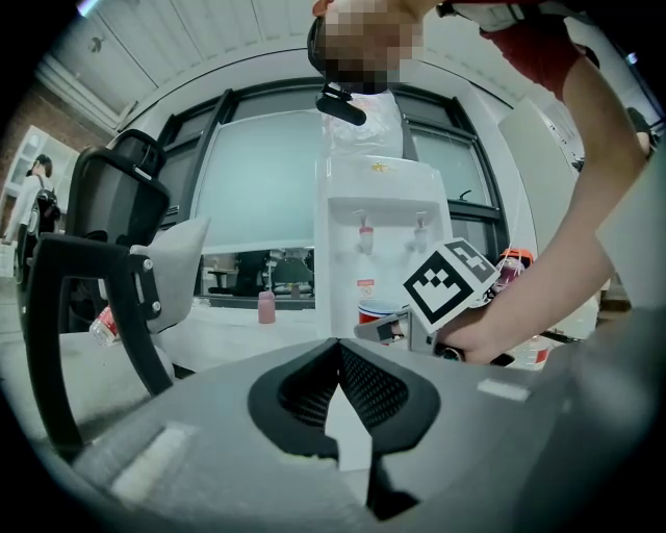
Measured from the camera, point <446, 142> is 105.0 cm away.
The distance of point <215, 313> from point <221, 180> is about 99.4 cm.
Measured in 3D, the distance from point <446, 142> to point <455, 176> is 39.9 cm.
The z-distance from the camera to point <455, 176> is 103.0 cm.
